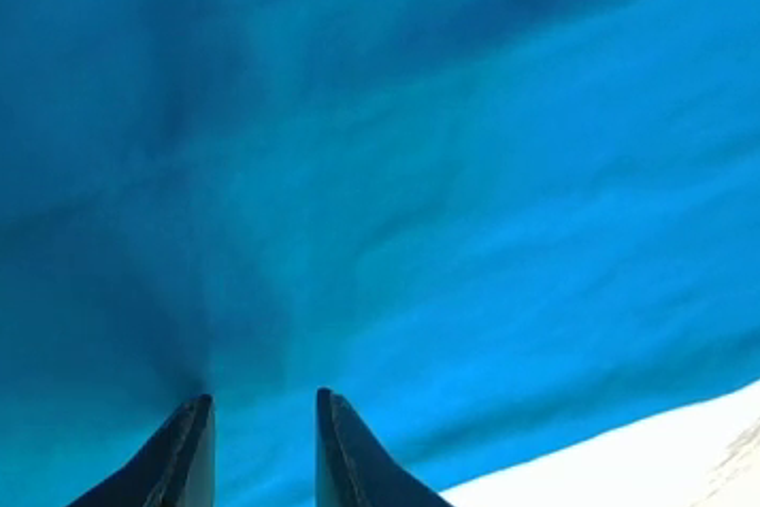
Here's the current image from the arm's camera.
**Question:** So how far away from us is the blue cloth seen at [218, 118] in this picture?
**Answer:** It's about 11.9 cm away.

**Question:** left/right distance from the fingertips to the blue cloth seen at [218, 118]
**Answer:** 0.6 cm left to line up with the blue cloth seen at [218, 118].

